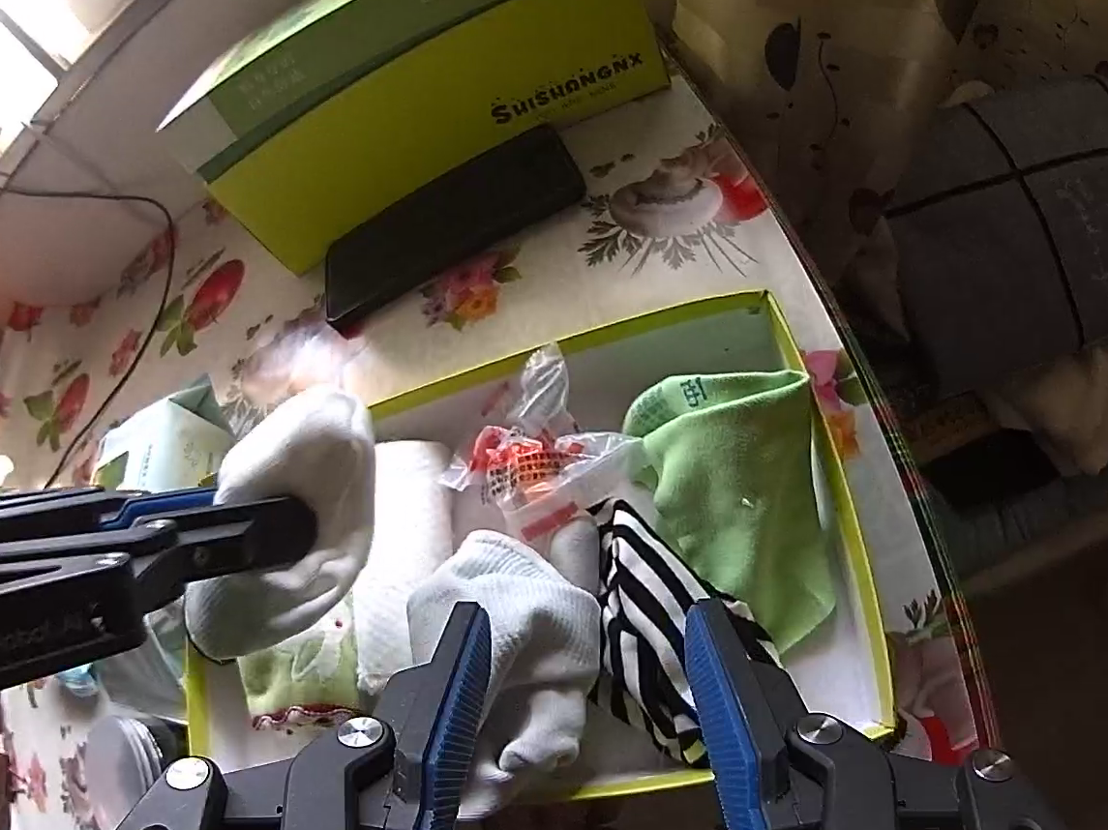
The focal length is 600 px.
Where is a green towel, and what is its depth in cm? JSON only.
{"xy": [727, 440], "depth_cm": 17.3}
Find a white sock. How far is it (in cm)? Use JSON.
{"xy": [544, 624], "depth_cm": 16.2}
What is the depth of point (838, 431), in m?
0.201
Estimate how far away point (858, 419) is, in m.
0.200
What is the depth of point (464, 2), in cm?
23.4
